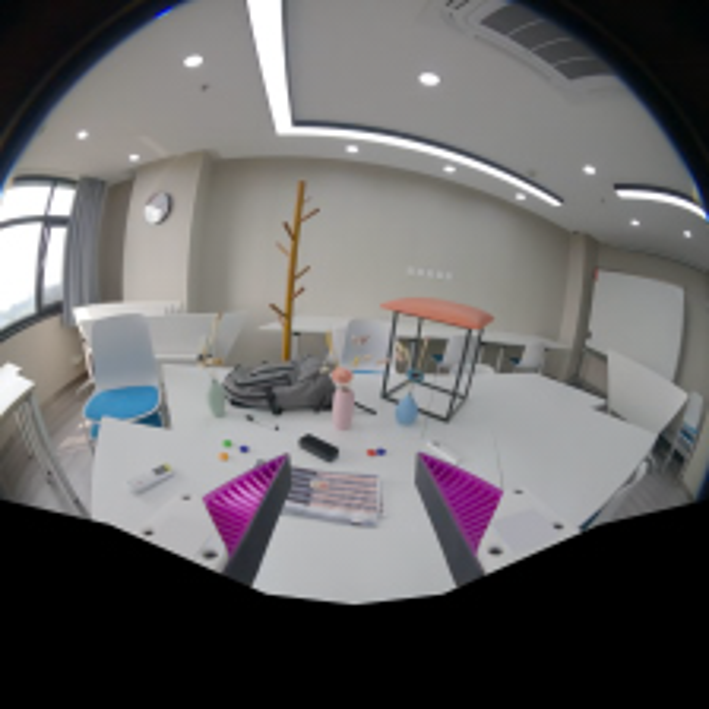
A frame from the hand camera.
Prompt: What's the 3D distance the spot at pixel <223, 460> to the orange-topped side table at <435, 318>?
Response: It's about 34.7 in.

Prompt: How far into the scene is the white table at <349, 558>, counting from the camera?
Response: Somewhere near 18.4 in.

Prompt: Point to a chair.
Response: <128, 365>

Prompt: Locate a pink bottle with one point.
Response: <346, 400>

